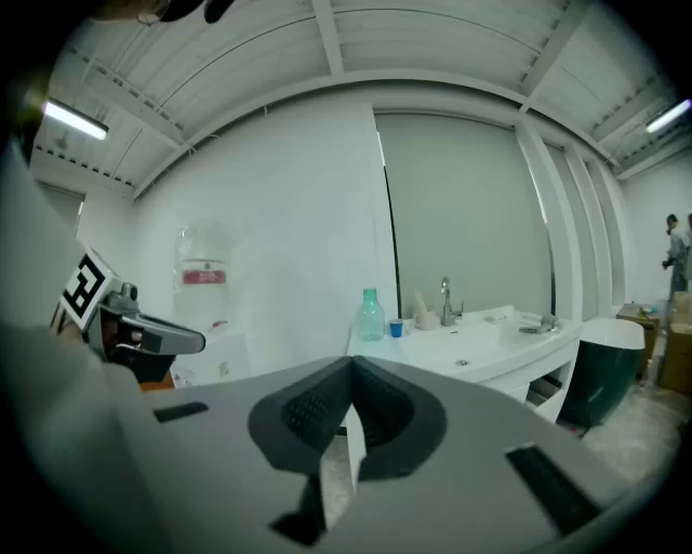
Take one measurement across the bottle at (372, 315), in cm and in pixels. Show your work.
Actual size ≈ 12.3 cm
Edges: (357, 315), (384, 315)
Size in the image = 384 - 357 = 27 px
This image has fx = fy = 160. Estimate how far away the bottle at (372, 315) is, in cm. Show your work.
Distance = focal length × actual size / size in the image = 160 × 12.3 / 27 = 72.9 cm
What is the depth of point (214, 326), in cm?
59.5
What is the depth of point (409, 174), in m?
1.005
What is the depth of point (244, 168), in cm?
104.7
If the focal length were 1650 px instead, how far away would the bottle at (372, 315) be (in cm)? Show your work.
Distance = focal length × actual size / size in the image = 1650 × 12.3 / 27 = 751.7 cm
